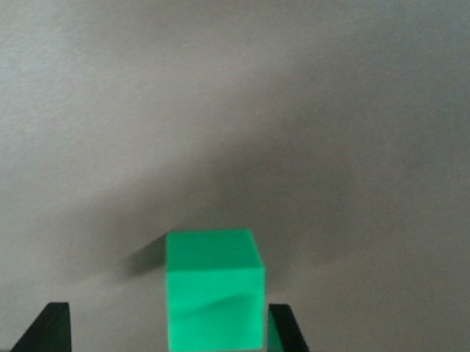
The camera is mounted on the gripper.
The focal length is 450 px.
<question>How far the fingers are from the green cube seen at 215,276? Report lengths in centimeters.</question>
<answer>About 3 cm.</answer>
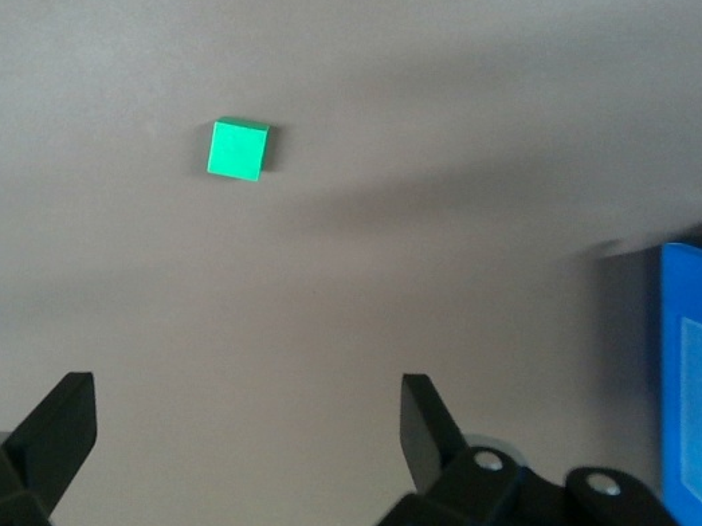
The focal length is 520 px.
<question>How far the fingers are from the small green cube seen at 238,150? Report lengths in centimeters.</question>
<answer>About 22 cm.</answer>
